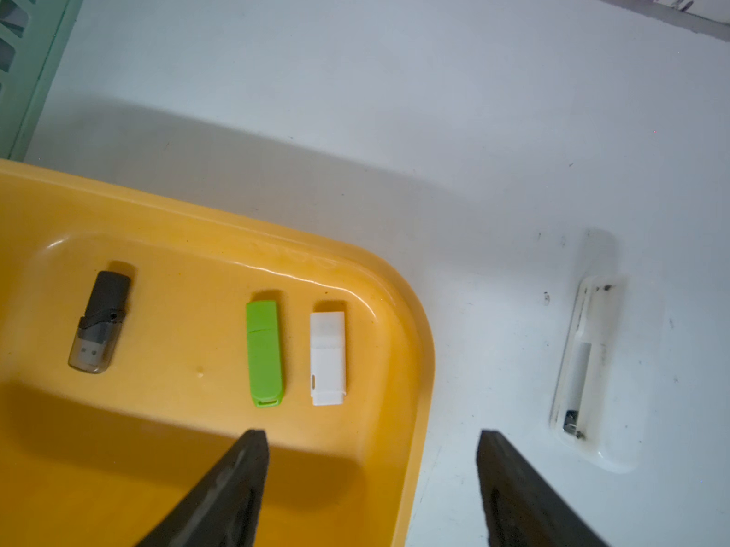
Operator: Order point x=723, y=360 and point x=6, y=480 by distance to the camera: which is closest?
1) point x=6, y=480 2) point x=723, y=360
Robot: 1
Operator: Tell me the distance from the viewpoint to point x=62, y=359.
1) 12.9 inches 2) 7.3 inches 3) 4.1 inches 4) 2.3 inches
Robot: 2
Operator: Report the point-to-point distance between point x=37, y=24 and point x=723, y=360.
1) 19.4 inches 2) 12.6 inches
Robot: 1
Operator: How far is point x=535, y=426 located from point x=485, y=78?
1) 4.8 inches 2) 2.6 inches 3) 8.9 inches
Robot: 3
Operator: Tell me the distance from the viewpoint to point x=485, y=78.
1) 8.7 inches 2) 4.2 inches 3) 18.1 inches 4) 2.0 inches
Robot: 1
